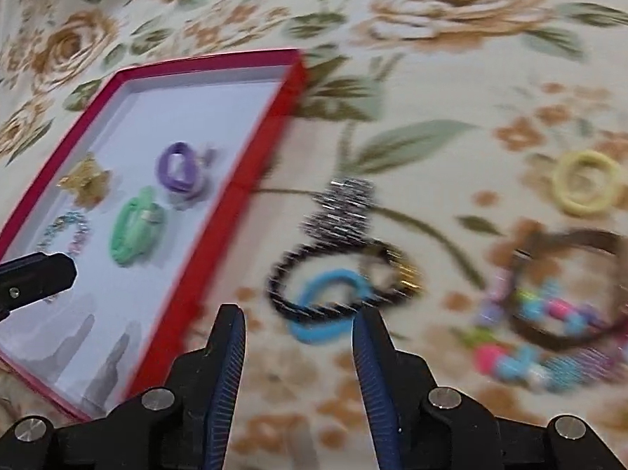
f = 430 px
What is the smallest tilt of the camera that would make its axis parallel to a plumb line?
approx. 37 deg

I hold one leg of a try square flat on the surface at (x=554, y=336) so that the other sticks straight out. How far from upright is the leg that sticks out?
approx. 12 deg

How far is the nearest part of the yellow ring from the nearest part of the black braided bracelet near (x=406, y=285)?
approx. 8.0 cm

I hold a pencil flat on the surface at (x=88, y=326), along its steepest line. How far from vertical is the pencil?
approx. 87 deg

